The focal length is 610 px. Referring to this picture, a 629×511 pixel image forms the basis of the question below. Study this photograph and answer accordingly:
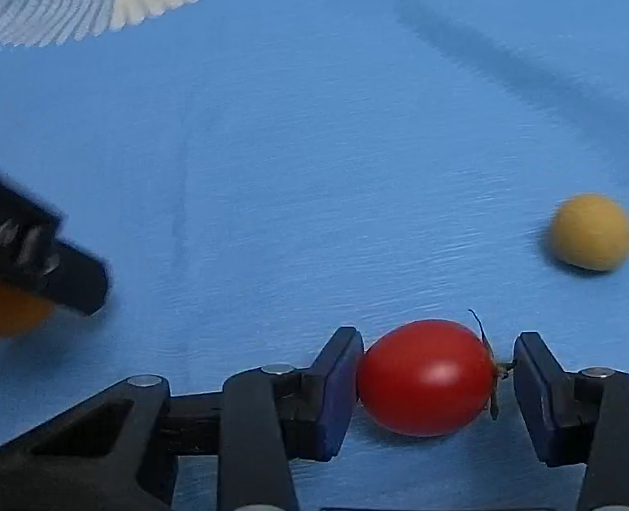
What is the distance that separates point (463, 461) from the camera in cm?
15.4

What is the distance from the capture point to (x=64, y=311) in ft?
0.691

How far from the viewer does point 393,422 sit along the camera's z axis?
0.436 feet

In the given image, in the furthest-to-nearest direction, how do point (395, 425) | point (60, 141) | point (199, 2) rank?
point (199, 2)
point (60, 141)
point (395, 425)

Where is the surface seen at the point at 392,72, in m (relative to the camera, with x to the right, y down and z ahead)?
(0.037, -0.091, 0.290)

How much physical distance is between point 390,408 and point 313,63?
0.221m

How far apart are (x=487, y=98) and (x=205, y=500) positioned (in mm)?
211

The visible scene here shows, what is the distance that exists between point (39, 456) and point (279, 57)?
10.85 inches

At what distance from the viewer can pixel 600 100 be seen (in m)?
0.253

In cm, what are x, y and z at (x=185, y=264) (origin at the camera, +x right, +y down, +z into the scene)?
(-4.7, 0.4, 21.9)

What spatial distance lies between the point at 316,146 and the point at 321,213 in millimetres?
42

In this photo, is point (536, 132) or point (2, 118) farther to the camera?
point (2, 118)

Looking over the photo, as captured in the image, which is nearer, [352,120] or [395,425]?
[395,425]

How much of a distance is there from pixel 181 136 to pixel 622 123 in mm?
201

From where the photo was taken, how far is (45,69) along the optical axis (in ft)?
1.147

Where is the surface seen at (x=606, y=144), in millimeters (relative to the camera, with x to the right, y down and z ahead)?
(121, -46, 231)

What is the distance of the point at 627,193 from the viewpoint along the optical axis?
8.28 inches

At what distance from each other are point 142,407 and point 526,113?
0.724ft

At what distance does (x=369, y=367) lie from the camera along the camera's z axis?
13.6 cm

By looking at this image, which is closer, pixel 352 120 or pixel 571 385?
pixel 571 385

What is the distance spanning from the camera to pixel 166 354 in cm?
19.2

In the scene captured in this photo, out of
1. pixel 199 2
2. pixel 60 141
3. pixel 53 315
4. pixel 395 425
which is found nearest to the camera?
pixel 395 425

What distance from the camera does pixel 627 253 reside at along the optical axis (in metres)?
0.183
